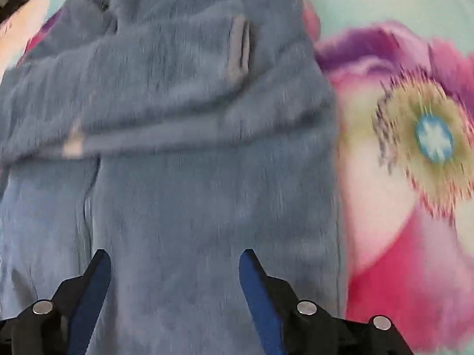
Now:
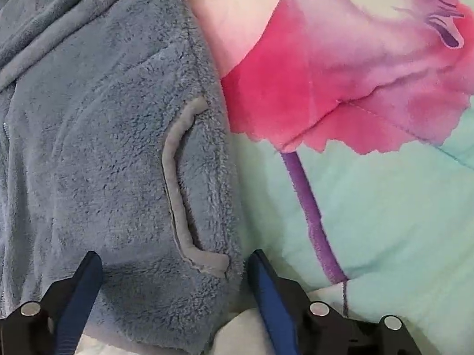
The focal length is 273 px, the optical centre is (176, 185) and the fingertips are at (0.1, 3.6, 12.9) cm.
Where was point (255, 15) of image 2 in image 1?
[389, 224]
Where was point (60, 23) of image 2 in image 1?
[185, 127]
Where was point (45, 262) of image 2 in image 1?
out of view
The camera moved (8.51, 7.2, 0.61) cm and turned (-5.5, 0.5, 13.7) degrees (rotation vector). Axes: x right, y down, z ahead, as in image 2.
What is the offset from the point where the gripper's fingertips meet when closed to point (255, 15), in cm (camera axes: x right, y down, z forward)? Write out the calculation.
Match in image 1: (389, 224)
Lens distortion: too large to triangulate
Estimated depth ≈ 12.0 cm
Right of the camera ≈ 4.2 cm
Down from the camera ≈ -9.1 cm
Offset = (right, down, depth) − fingertips = (4.2, -9.1, 12.0) − (0.1, 3.6, 12.9) = (4.1, -12.7, -0.9) cm
Between the fingers? no
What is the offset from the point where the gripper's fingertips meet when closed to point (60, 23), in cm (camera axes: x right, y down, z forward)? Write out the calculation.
Match in image 1: (185, 127)
Lens distortion: too large to triangulate
Estimated depth ≈ 17.8 cm
Right of the camera ≈ -9.5 cm
Down from the camera ≈ -13.3 cm
Offset = (right, down, depth) − fingertips = (-9.5, -13.3, 17.8) − (0.1, 3.6, 12.9) = (-9.6, -16.9, 4.9) cm
Between the fingers? no
